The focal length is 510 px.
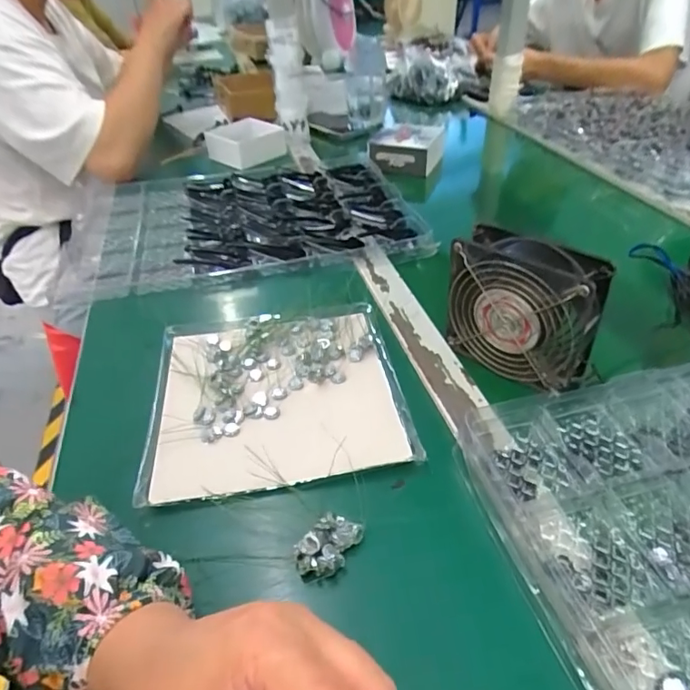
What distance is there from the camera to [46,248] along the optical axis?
37.77 inches

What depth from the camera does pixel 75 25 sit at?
1081mm

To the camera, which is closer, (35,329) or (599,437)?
(599,437)

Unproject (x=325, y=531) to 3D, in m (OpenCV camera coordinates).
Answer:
(-0.013, 0.120, 0.326)

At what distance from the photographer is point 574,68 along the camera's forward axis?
4.233 ft

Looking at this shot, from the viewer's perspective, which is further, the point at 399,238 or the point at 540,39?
the point at 540,39

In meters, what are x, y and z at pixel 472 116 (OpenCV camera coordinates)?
(0.315, -0.563, 1.249)

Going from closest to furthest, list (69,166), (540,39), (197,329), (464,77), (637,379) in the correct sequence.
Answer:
(637,379), (197,329), (69,166), (464,77), (540,39)

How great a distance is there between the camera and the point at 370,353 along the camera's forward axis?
0.462 m

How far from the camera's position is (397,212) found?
691 mm

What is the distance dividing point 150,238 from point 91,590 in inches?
21.93

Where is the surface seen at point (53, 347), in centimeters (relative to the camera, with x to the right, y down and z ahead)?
(-63.6, 0.5, 110.3)

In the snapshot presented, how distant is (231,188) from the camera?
2.557 feet

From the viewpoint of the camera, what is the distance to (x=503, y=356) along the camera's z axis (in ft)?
1.478

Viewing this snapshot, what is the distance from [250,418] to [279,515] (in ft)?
0.285

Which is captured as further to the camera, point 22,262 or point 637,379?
point 22,262

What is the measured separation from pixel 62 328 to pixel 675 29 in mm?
1663

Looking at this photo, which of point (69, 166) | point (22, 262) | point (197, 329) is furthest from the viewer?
point (22, 262)

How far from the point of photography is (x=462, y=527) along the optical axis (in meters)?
0.334

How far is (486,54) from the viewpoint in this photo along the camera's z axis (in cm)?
152.0

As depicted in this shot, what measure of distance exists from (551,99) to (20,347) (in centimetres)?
183.3

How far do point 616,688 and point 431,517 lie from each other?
0.131 meters

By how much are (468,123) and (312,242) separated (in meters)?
0.814
